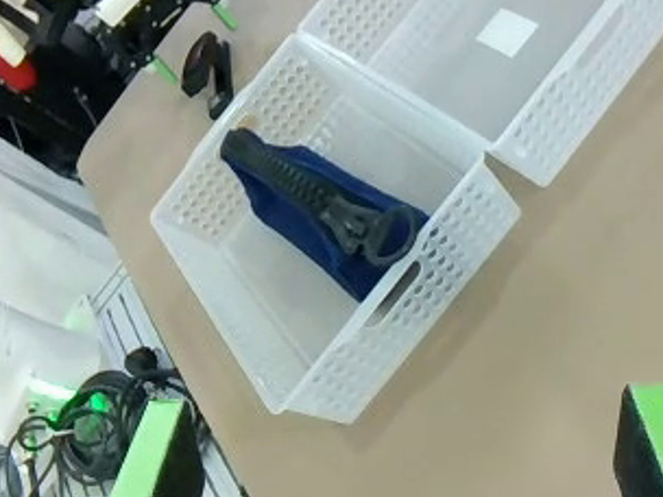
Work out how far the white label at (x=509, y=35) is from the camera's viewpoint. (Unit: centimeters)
In camera coordinates, the white label at (x=509, y=35) has a depth of 61.0 centimeters.
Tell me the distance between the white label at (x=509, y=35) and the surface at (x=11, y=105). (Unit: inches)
Straight-line distance, the white label at (x=509, y=35) to the surface at (x=11, y=105): 86.2 inches.
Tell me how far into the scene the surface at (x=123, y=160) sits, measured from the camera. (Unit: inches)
The distance from the camera to the surface at (x=123, y=160) is 38.0 inches.
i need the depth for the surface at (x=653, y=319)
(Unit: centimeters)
The depth of the surface at (x=653, y=319) is 43.2 centimeters.
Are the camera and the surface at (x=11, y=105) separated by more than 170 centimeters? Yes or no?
Yes.
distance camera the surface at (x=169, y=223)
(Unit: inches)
Seen from the camera, the surface at (x=169, y=223) lies at a depth of 27.9 inches.
